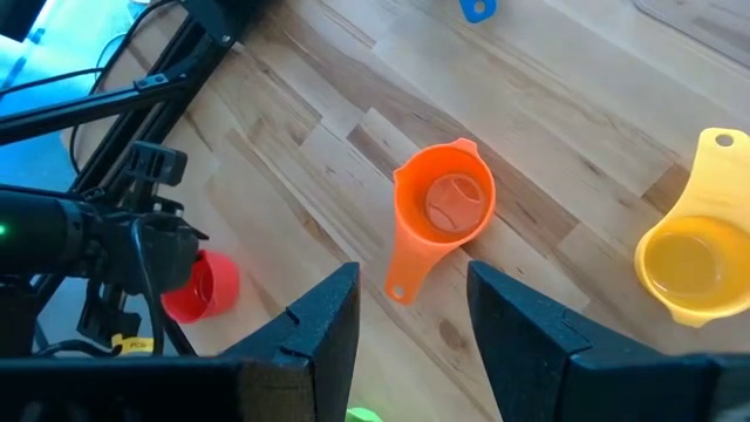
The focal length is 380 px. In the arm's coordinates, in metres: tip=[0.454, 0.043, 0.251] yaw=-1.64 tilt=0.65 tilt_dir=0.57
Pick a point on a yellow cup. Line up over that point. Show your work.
Yellow cup: at (691, 264)
Where the gripper would land: (511, 270)
Offset right in the image ≈ 0.133 m
Offset up in the image ≈ 0.005 m
Image right, in the arm's axes = (cos(yaw), sin(yaw)) = (cos(-1.64), sin(-1.64)) = (-0.069, -0.998)
Image up, in the arm's axes = (-sin(yaw), cos(yaw)) = (0.998, -0.069)
Move = offset right × image right + offset up × image up = 0.133 × (-0.069, -0.998) + 0.005 × (0.998, -0.069) = (-0.004, -0.133) m
Goal = tip + move = (0.454, 0.043) + (-0.004, -0.133) = (0.450, -0.090) m
Length of the move = √((-0.004)² + (-0.133)²) = 0.133 m
Lined up to begin with (within 0.02 m)? 0.133 ≥ 0.02, so no
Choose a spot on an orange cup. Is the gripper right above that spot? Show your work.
Orange cup: at (447, 204)
Where the gripper would land: (511, 270)
Offset right in the image ≈ -0.055 m
Offset up in the image ≈ 0.062 m
Image right, in the arm's axes = (cos(yaw), sin(yaw)) = (cos(-1.64), sin(-1.64)) = (-0.069, -0.998)
Image up, in the arm's axes = (-sin(yaw), cos(yaw)) = (0.998, -0.069)
Move = offset right × image right + offset up × image up = -0.055 × (-0.069, -0.998) + 0.062 × (0.998, -0.069) = (0.066, 0.051) m
Goal = tip + move = (0.454, 0.043) + (0.066, 0.051) = (0.520, 0.094) m
Length of the move = √(0.066² + 0.051²) = 0.083 m
Lined up (within 0.02 m)? 0.083 ≥ 0.02, so no
